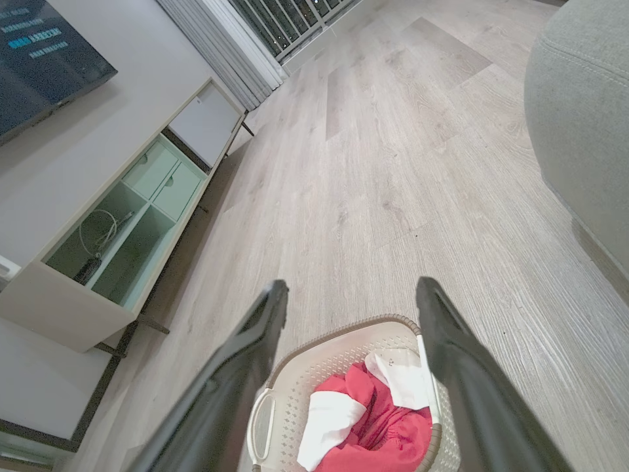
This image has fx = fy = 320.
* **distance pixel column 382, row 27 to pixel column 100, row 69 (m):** 1.98
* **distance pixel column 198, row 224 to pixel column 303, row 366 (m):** 1.72
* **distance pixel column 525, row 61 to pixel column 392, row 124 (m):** 0.49
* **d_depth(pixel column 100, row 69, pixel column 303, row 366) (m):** 1.48
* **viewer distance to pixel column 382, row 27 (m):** 2.52
